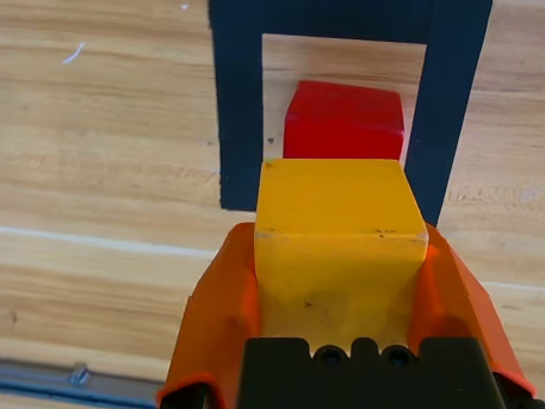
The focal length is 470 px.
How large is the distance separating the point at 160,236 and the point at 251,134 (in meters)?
0.078

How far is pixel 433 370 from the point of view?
74 millimetres

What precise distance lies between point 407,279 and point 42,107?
18.0 cm

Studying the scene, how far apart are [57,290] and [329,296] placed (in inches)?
8.47

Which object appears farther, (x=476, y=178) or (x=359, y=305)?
(x=476, y=178)

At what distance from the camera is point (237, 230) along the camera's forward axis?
0.449 feet

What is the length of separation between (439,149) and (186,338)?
0.447 ft

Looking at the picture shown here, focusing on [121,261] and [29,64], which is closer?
[29,64]

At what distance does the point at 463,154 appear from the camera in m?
0.190

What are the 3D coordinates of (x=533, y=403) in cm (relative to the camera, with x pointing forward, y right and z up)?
(8.5, 5.0, -3.8)

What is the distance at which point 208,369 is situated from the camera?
0.303 feet

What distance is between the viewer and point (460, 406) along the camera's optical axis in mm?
68

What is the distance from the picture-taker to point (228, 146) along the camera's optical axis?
20.9 cm

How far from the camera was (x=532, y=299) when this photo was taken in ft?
0.733

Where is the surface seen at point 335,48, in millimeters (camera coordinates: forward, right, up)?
(178, 24, 60)

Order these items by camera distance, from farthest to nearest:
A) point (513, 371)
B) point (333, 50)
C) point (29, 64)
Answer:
1. point (29, 64)
2. point (333, 50)
3. point (513, 371)

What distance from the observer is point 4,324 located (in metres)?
0.307

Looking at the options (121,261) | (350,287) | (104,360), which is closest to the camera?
(350,287)

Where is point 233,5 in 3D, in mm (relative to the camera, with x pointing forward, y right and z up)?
(177, -14, 74)

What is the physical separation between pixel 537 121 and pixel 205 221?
0.506 ft

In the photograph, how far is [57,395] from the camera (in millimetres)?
314

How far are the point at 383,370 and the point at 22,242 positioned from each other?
0.244 metres

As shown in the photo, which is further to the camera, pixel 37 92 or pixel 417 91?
pixel 37 92
